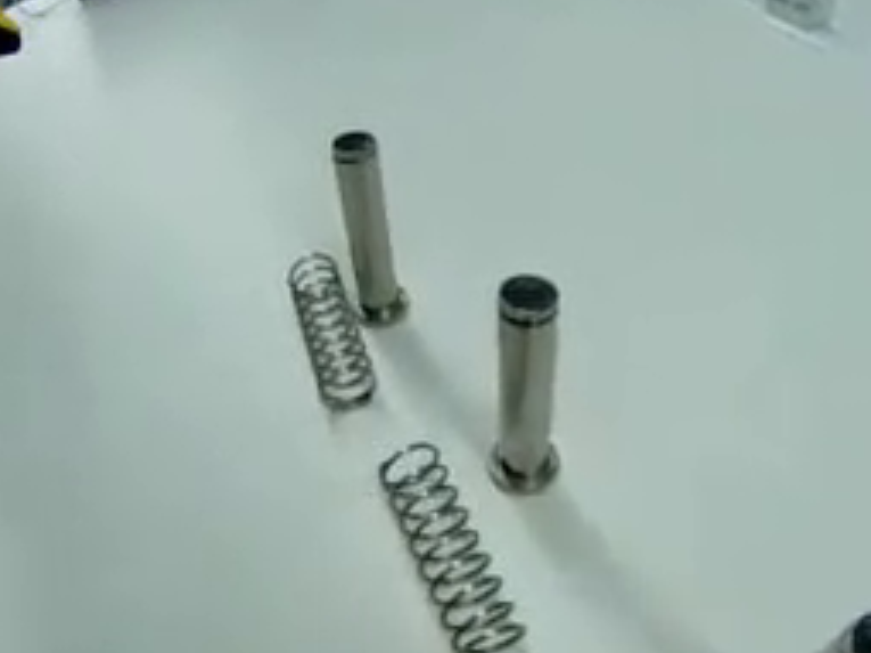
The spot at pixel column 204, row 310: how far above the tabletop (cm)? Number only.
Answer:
0.0
